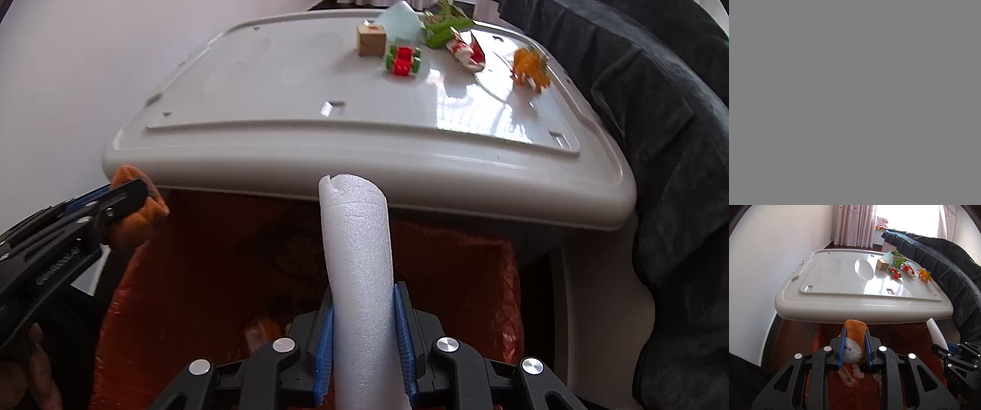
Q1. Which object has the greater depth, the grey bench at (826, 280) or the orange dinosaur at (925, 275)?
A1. orange dinosaur

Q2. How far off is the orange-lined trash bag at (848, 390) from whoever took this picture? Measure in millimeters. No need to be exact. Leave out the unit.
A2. 308

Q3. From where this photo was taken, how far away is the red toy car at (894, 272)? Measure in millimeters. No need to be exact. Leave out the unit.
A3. 341

